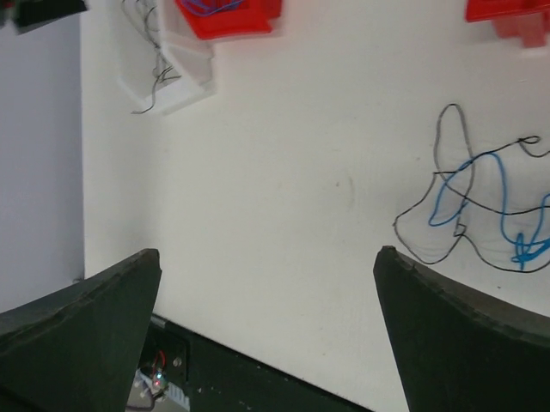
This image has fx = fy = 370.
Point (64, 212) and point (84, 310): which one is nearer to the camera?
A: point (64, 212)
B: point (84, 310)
B
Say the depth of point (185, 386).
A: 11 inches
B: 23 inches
B
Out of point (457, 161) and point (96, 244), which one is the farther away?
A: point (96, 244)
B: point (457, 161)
A
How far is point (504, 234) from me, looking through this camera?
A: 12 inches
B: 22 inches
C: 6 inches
A
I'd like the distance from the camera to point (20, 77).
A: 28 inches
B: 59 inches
A
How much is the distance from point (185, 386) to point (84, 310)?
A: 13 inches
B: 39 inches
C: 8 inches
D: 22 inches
D
